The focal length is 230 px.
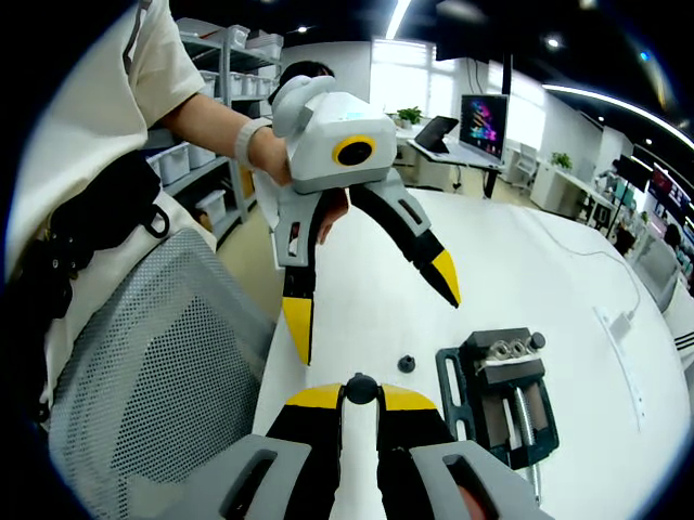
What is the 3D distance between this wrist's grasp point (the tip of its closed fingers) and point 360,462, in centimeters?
10.2

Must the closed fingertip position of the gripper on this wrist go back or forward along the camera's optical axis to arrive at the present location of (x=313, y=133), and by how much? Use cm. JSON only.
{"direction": "back", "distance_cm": 1.8}

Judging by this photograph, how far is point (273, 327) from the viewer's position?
0.885 feet

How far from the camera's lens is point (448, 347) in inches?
9.54

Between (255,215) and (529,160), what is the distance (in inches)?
176.28

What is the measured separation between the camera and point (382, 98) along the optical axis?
335.0 centimetres

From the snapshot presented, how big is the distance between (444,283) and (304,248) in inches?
4.49

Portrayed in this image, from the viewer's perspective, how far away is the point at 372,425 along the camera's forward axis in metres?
0.178

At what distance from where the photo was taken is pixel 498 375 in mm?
167

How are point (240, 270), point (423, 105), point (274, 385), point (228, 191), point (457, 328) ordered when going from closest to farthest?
point (274, 385) → point (457, 328) → point (240, 270) → point (228, 191) → point (423, 105)

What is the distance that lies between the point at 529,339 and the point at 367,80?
4.709 metres

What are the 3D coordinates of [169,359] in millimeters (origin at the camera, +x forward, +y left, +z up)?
(144, 168, -74)

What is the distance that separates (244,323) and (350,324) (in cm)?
12.4

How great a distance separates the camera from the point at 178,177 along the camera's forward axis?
107.2cm

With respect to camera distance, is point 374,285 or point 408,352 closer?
point 408,352

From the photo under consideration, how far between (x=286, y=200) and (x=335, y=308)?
160 mm

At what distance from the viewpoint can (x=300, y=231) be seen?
0.516 feet

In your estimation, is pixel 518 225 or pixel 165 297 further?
pixel 518 225

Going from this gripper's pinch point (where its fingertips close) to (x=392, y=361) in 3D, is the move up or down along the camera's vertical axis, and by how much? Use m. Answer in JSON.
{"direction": "down", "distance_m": 0.029}

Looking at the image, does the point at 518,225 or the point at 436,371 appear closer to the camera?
the point at 436,371

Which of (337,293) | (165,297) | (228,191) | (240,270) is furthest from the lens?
(228,191)

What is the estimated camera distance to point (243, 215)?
1925mm

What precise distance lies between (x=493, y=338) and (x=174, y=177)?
1732 mm

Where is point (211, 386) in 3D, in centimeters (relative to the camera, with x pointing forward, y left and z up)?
(17.5, 14.4, -10.9)

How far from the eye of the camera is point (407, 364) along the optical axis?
0.216 m

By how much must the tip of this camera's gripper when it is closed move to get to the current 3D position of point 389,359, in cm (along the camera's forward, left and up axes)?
(10.7, -3.0, -2.7)

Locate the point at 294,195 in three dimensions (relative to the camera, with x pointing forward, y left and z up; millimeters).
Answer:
(161, 48, 61)
